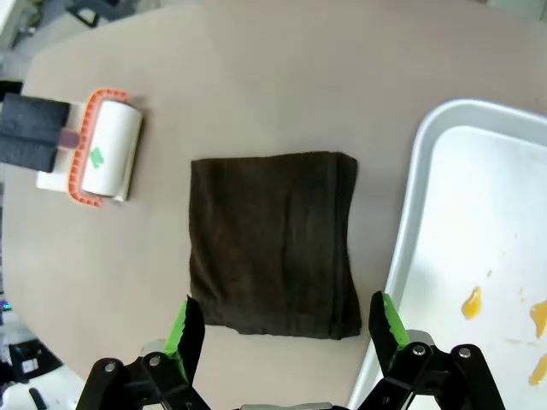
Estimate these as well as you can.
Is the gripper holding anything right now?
No, the gripper's fingers are open and empty.
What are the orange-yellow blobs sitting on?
They're on the white tray.
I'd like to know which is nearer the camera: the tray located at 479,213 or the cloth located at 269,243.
The tray.
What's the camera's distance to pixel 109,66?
0.375m.
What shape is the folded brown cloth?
It's roughly square.
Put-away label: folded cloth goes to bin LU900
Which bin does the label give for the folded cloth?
The label says bin LU900.
